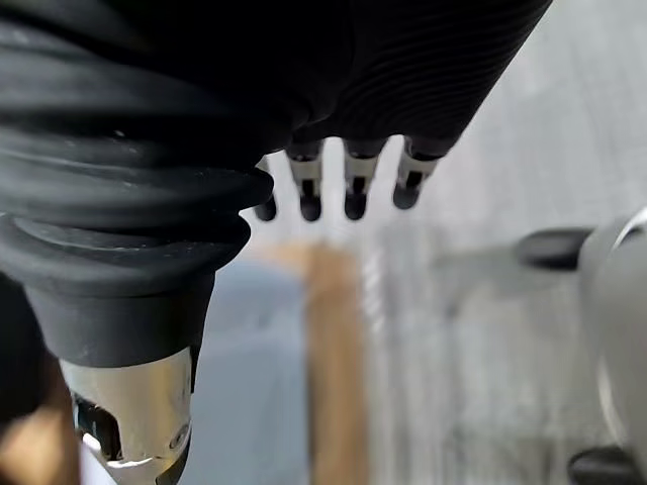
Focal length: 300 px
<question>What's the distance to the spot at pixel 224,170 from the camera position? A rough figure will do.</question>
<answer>~6 cm</answer>
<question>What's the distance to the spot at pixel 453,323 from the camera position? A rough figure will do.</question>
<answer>~55 cm</answer>
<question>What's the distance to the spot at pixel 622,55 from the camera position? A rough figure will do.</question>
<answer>~47 cm</answer>
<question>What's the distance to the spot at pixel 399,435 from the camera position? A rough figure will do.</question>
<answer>~58 cm</answer>
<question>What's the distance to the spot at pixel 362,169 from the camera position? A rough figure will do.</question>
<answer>~16 cm</answer>
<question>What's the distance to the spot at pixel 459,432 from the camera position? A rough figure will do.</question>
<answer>~53 cm</answer>
